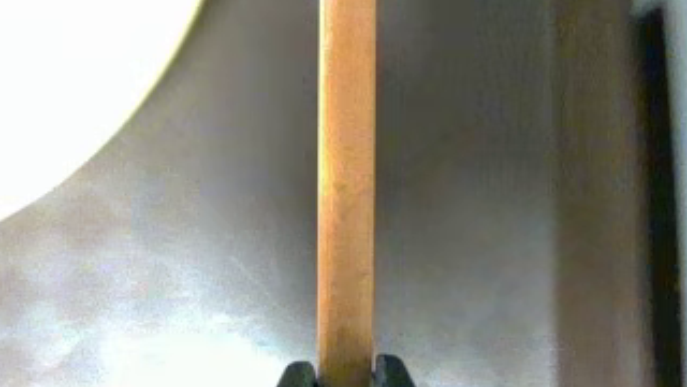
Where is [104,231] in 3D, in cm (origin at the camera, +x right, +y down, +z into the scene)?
(-5.7, 0.9, 16.7)

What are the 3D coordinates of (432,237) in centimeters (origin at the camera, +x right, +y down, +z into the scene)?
(2.1, 1.0, 16.4)

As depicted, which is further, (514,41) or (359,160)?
(514,41)

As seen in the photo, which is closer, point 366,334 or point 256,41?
point 366,334

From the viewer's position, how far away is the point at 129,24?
0.162 metres

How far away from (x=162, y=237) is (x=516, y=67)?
0.093 m

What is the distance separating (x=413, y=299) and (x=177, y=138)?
6.8 cm

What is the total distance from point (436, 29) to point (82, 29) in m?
0.085

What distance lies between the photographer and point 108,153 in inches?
6.60

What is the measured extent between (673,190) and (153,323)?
0.392 ft

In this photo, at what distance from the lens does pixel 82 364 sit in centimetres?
16.5

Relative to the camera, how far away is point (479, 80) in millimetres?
166

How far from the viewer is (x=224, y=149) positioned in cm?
16.7

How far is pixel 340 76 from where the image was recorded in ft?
0.288

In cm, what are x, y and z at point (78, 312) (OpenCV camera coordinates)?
(-6.3, 2.8, 16.6)

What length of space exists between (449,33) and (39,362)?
0.125 meters

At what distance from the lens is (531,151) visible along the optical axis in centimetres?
16.4

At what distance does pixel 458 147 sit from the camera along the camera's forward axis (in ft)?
0.541

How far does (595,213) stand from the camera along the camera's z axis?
6.19 inches

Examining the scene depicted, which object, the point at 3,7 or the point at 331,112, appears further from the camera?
the point at 3,7

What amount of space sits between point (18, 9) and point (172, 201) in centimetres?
6.0
